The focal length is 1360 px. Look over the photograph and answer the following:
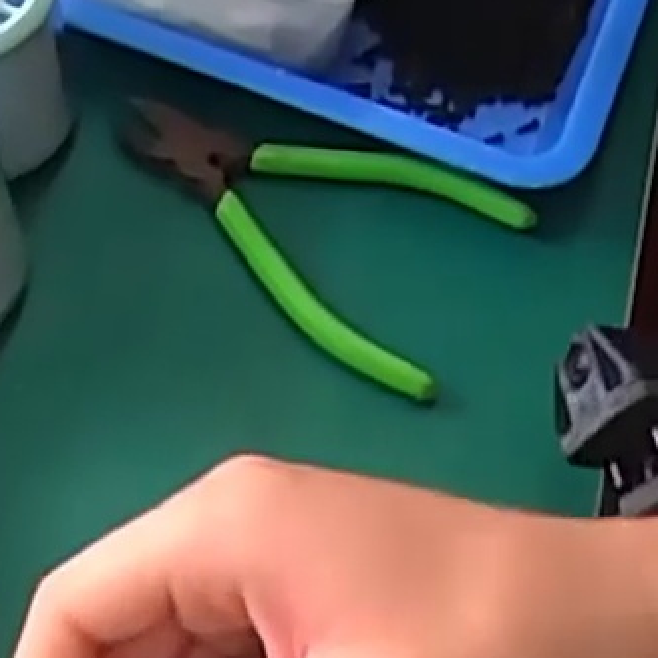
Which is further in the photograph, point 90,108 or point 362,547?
point 90,108

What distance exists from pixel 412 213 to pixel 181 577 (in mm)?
180

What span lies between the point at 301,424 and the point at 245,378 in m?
0.02

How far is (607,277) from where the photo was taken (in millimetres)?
432

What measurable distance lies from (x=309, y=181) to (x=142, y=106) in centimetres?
5.8

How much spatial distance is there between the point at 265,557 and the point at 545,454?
0.14m

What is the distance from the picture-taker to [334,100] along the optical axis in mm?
401

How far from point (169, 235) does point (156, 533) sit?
0.486 ft

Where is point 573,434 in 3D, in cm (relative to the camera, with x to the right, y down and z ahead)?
(5.9, 2.5, 33.4)

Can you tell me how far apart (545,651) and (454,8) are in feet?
0.77

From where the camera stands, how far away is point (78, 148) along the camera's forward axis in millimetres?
412

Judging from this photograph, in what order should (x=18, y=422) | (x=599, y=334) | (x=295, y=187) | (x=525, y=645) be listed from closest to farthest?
1. (x=525, y=645)
2. (x=599, y=334)
3. (x=18, y=422)
4. (x=295, y=187)

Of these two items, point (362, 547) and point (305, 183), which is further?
point (305, 183)

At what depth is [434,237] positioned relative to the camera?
42.1 cm

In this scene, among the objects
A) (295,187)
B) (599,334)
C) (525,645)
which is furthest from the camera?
(295,187)

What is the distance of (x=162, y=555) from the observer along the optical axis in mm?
272

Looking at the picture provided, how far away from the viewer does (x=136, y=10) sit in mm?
408

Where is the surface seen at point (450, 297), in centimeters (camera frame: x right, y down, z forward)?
(3.6, -1.0, 40.9)

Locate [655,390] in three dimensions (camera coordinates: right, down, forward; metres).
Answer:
(0.075, 0.014, 0.320)

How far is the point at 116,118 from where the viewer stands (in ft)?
1.37

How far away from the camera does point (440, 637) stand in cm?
26.5

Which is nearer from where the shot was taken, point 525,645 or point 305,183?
point 525,645

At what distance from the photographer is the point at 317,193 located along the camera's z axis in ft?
1.37
